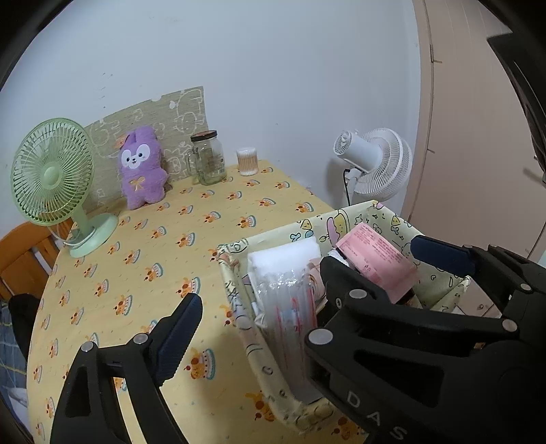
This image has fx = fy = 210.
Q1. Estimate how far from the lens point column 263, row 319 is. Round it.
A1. 7 inches or so.

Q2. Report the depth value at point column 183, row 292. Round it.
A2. 10 inches from the camera.

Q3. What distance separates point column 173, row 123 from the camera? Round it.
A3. Somewhere near 19 inches.

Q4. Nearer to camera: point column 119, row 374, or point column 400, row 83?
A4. Pretty sure it's point column 119, row 374.

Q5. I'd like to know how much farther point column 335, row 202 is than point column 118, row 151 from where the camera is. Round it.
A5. I'd say 19 inches.

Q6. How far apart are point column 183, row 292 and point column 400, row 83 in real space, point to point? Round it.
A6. About 45 inches, straight-line.

